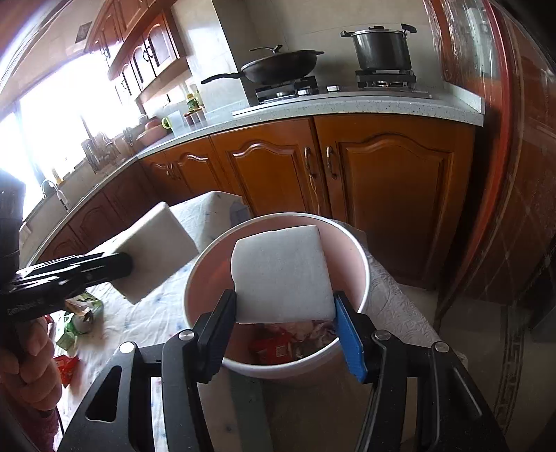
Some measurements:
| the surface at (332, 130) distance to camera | 53.7 cm |
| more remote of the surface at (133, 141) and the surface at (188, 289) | The surface at (133, 141) |
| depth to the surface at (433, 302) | 71.7 cm |
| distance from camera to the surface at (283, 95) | 74.9 cm |
